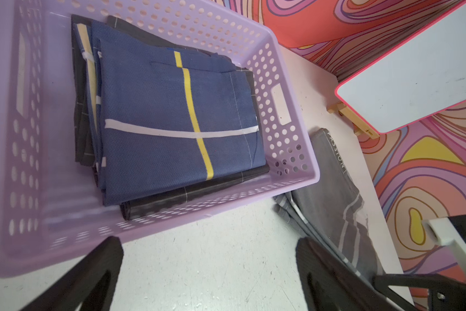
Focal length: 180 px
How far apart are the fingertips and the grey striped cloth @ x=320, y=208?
around 35.1 centimeters

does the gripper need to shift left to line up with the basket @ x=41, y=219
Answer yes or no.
yes

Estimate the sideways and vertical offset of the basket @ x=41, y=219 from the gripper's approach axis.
left by 14.2 centimeters and down by 3.8 centimeters

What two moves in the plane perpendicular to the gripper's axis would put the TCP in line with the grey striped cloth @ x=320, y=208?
right by 22.0 centimeters and down by 18.1 centimeters

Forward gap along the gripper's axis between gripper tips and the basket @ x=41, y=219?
around 5.1 centimeters

